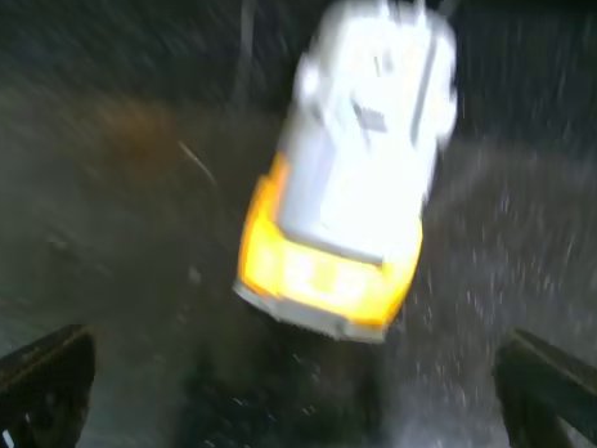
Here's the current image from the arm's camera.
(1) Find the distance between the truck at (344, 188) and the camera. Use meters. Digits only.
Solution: 0.119
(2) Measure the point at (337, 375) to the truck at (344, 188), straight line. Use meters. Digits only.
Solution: 0.085
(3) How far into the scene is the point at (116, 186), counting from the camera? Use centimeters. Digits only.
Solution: 18.8
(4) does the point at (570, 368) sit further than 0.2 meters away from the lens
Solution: no
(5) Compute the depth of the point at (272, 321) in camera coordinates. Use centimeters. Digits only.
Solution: 17.2
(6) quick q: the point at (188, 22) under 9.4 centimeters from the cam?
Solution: no
